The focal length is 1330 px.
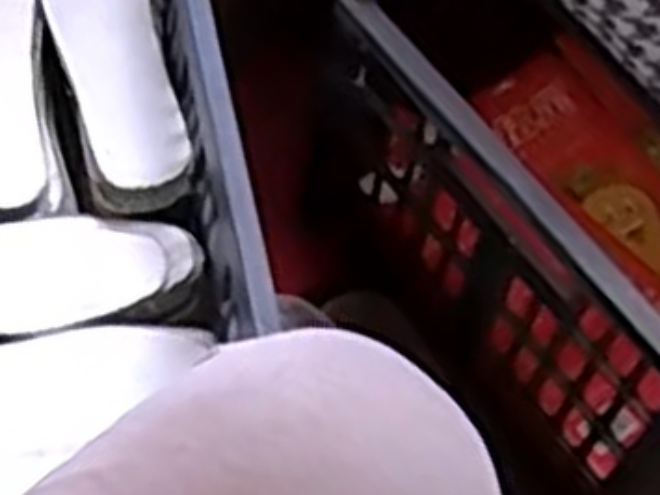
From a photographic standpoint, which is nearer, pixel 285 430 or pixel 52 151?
pixel 285 430

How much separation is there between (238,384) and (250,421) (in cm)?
2.1

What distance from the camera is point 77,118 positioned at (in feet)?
2.61

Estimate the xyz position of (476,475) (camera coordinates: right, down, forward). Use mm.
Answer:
(45, 71, 427)

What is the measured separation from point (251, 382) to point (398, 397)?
4.4 centimetres

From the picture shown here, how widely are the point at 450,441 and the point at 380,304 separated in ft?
1.67

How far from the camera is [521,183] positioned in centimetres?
73.8

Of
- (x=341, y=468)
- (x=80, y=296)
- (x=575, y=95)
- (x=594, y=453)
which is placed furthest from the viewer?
(x=575, y=95)

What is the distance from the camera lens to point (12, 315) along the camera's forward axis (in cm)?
71.3

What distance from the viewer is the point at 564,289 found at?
0.73 m

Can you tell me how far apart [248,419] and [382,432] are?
3.9 centimetres

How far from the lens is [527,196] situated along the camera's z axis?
28.86 inches

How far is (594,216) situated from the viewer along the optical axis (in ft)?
3.06

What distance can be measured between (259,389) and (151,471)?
1.60 inches

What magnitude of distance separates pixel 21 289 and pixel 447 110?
10.08 inches

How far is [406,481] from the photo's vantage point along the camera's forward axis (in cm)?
39.4

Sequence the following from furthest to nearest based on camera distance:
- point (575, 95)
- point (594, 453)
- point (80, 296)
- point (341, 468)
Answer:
point (575, 95)
point (594, 453)
point (80, 296)
point (341, 468)

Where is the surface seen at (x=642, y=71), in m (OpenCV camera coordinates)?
(0.164, -0.093, 0.726)

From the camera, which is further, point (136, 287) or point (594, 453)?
point (594, 453)

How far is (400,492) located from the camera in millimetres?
392

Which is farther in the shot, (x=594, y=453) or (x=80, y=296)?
(x=594, y=453)

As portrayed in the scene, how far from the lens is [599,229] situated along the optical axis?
0.92 m

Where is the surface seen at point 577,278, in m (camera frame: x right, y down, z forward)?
(0.129, 0.016, 0.721)
